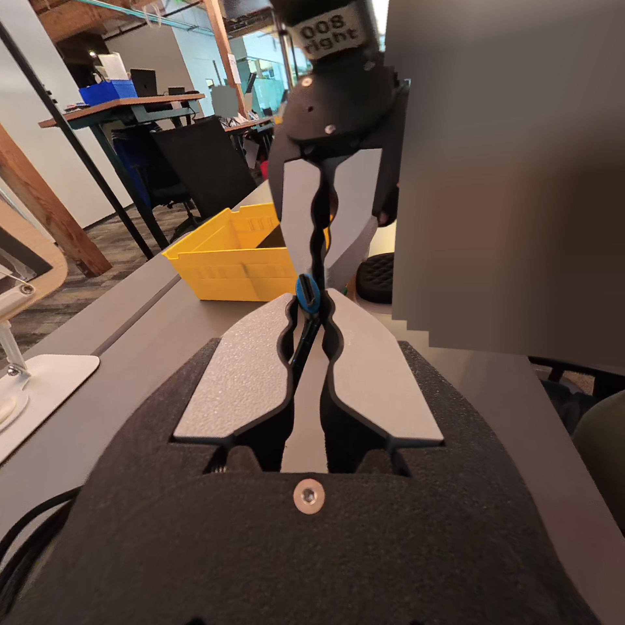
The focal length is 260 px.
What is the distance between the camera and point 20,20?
3604 millimetres

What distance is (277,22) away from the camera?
4691 millimetres

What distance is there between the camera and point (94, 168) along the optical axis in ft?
5.105

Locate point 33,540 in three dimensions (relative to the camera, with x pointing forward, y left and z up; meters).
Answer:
(0.214, 0.228, -0.186)

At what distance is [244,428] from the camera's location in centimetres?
6.5

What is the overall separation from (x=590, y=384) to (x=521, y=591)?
4.441 ft

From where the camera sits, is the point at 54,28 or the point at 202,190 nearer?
the point at 202,190

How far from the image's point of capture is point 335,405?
7.1 centimetres

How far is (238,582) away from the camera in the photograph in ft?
0.130

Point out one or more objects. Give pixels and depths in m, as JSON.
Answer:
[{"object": "blue-ringed plug", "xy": [307, 292], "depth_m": 0.113}]

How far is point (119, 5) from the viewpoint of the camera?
4.742 m

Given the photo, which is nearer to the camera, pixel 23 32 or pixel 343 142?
pixel 343 142

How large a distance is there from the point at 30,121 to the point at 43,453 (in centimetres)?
572.0

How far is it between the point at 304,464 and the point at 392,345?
190 millimetres

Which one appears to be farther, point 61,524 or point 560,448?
point 61,524

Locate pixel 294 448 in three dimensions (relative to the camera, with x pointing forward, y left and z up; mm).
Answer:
(246, 17, -127)

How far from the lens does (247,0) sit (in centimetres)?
467.5

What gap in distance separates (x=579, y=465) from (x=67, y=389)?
56.2cm
